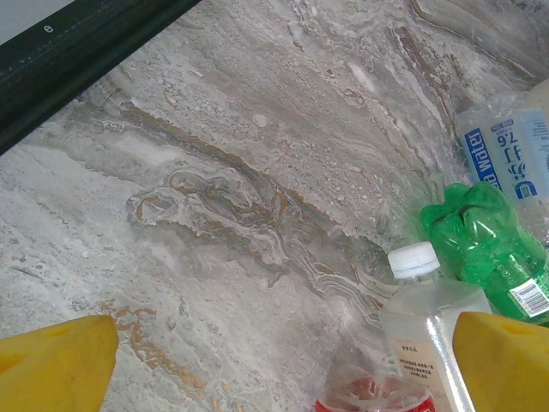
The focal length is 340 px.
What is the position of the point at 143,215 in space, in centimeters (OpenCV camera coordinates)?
(-7.8, 0.5, 19.5)

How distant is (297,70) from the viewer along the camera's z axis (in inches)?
10.54

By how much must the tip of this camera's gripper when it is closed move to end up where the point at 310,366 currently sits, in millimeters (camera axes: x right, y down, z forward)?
(19, 66, 119)

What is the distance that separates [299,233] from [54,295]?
14.5 cm

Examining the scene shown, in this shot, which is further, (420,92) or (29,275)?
(420,92)

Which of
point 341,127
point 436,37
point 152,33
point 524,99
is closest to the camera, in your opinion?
point 152,33

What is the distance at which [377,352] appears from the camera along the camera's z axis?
9.21 inches

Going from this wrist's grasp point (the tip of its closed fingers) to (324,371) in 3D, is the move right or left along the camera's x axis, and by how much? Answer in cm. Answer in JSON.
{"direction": "right", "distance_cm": 2.8}

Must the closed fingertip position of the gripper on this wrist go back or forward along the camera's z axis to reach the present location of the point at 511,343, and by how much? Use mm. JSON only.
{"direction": "back", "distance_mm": 23}

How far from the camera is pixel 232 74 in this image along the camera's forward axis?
0.243 metres

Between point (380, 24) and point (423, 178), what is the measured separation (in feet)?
0.518

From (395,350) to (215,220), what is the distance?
5.77 inches

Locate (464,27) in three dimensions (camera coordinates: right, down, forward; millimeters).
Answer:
(214, -206, 383)

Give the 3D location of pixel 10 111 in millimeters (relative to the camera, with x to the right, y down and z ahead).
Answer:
(-132, -47, 163)

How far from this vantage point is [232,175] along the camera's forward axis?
223 mm

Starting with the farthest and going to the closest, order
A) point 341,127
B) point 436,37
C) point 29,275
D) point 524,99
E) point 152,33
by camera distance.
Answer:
point 436,37 > point 524,99 > point 341,127 > point 152,33 > point 29,275

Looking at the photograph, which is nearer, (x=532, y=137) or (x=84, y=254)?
(x=84, y=254)

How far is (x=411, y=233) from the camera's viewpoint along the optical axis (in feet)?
0.897

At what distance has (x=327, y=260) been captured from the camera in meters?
0.236

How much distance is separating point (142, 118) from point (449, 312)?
0.716 feet

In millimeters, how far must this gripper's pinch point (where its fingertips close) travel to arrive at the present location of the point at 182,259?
120

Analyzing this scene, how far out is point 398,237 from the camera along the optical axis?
0.267m

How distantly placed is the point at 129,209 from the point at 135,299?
51mm

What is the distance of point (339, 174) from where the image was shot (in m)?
0.259

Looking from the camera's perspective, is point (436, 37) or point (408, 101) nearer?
point (408, 101)

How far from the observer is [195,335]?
190mm

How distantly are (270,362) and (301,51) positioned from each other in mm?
233
